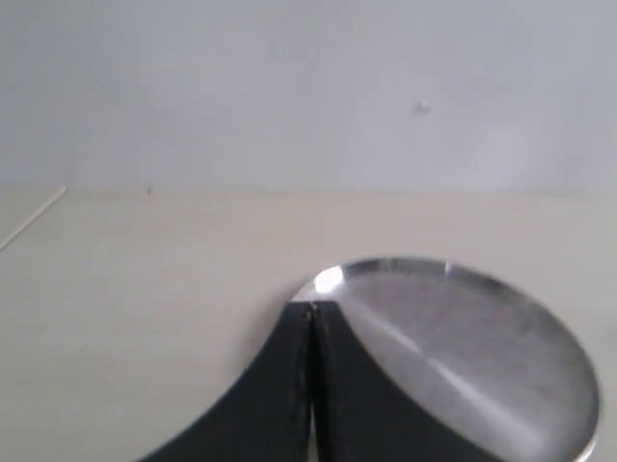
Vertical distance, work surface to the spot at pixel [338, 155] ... 6.4 cm
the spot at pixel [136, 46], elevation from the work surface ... 21.0 cm
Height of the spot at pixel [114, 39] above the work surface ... 21.8 cm
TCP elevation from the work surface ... 21.3 cm
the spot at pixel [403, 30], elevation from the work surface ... 23.5 cm
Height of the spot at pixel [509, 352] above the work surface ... 0.0 cm
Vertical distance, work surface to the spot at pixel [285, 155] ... 6.3 cm
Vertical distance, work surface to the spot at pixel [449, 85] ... 16.6 cm
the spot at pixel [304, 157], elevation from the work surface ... 6.0 cm
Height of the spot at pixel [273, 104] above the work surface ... 13.7 cm
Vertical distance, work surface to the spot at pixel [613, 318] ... 0.0 cm
